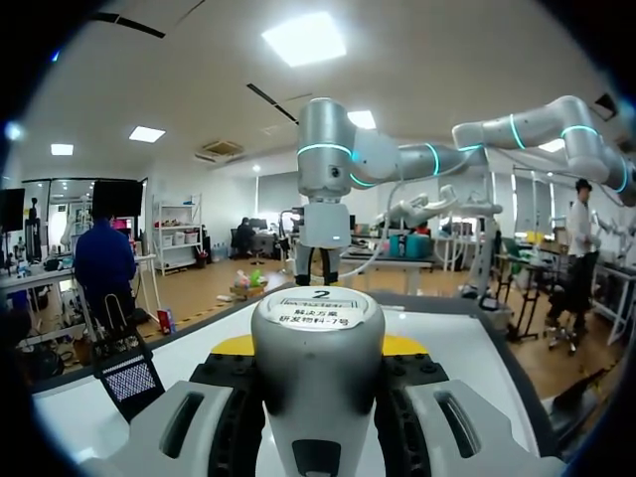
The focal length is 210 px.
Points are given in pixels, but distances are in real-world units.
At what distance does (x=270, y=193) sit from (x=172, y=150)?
9.455 feet

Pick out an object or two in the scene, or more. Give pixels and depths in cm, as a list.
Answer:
- probe [318,348]: 6.1 cm

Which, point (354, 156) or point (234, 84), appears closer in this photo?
point (354, 156)

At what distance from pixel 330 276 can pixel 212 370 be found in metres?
0.36

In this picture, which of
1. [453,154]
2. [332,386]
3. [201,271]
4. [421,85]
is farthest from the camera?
[201,271]

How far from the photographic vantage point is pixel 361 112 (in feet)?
8.42

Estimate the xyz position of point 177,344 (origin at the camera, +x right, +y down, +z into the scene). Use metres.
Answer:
(-0.279, 0.188, 0.298)

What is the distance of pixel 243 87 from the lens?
1.83 m

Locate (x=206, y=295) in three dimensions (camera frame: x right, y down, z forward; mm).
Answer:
(-1658, 700, 2598)

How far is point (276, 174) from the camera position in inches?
211.99

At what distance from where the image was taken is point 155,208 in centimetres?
345.2

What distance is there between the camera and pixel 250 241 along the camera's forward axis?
5.42m

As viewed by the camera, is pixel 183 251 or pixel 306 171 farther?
pixel 183 251

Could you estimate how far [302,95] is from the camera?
7.064 ft

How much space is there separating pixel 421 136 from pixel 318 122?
380.6 cm

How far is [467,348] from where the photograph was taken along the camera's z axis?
0.30m

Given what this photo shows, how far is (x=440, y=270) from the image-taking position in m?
4.06

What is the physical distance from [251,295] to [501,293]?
3.22 metres
